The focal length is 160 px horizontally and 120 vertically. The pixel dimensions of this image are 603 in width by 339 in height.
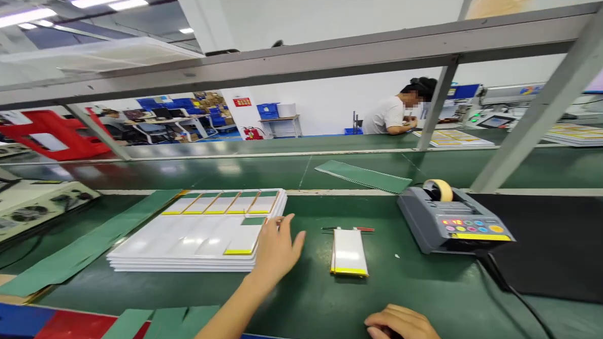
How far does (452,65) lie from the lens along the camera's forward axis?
558 mm

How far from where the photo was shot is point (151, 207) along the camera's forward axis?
2.198ft

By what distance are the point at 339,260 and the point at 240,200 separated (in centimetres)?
37.9

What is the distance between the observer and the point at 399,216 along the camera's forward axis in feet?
1.474

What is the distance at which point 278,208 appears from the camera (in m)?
0.516

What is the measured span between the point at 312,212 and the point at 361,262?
0.226 m

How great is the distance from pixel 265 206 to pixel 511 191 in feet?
2.695

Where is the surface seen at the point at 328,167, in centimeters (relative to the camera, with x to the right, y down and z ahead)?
(13.9, -1.3, 77.4)

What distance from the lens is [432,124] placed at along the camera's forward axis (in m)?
0.760

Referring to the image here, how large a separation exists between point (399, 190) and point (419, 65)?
0.608m

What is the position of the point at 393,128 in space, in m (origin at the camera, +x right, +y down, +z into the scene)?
(0.717, -0.421, 1.161)

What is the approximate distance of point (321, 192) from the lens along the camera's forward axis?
2.014ft

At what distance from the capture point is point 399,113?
1.181m

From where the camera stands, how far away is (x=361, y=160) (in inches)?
38.48

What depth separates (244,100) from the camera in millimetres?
3193

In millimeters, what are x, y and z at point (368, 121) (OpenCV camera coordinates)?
(634, -597, 1432)
